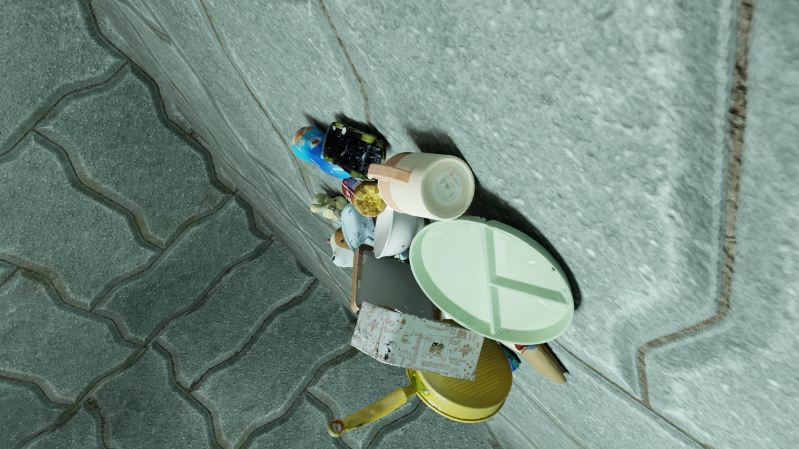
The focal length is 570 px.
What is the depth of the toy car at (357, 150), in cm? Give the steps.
Opposite edges: (324, 138), (383, 161)
True size ≈ 9.9 cm
Size in the image = √((383 - 324)² + (161 - 138)²) = 63 px
Distance from the camera = focal length × true size / size in the image = 570 × 9.9 / 63 = 89.6 cm
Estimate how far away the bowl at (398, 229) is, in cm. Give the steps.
Opposite edges: (375, 226), (424, 226)
True size ≈ 8.2 cm
Size in the image = 424 - 375 = 49 px
Distance from the camera = focal length × true size / size in the image = 570 × 8.2 / 49 = 95.4 cm
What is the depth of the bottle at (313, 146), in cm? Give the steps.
Opposite edges: (291, 143), (350, 175)
True size ≈ 11.8 cm
Size in the image = √((350 - 291)² + (175 - 143)²) = 67 px
Distance from the camera = focal length × true size / size in the image = 570 × 11.8 / 67 = 100.4 cm
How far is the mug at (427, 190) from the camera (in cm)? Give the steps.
Opposite edges: (367, 175), (474, 184)
True size ≈ 13.4 cm
Size in the image = √((474 - 367)² + (184 - 175)²) = 107 px
Distance from the camera = focal length × true size / size in the image = 570 × 13.4 / 107 = 71.4 cm
